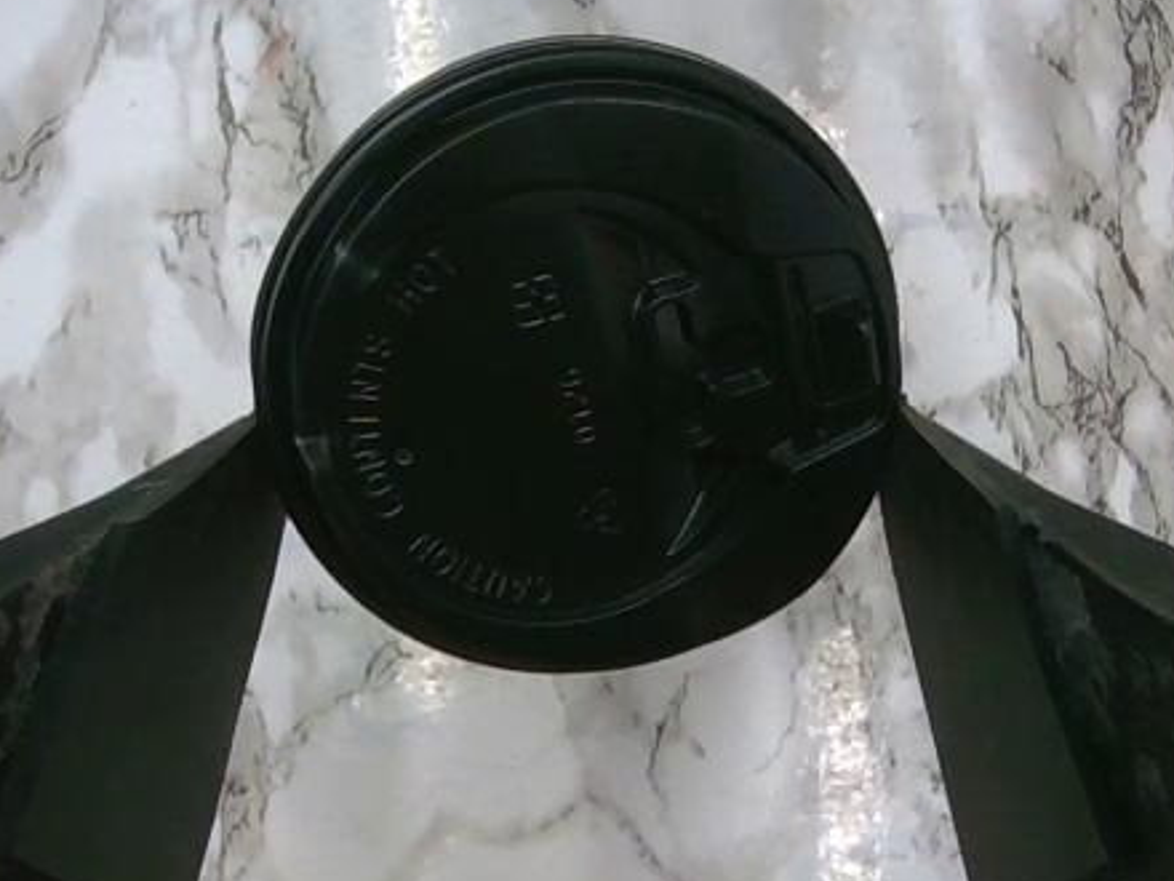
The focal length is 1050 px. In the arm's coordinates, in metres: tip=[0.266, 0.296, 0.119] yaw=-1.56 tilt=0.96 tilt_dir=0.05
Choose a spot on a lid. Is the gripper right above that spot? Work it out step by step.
Lid: pixel (540, 273)
Going straight down, the gripper lands at: (580, 443)
Error right in the picture ≈ -0.004 m
Error up in the picture ≈ 0.022 m
Picture right, in the arm's axes = (cos(yaw), sin(yaw)) = (cos(-1.56), sin(-1.56)) = (0.011, -1.000)
Picture up, in the arm's axes = (-sin(yaw), cos(yaw)) = (1.000, 0.011)
Move = error right × picture right + error up × picture up = -0.004 × (0.011, -1.000) + 0.022 × (1.000, 0.011) = (0.022, 0.004) m
Goal = tip + move = (0.266, 0.296) + (0.022, 0.004) = (0.288, 0.300) m
Distance to move = √(0.022² + 0.004²) = 0.022 m
Lined up (within 0.02 m)? 0.022 ≥ 0.02, so no
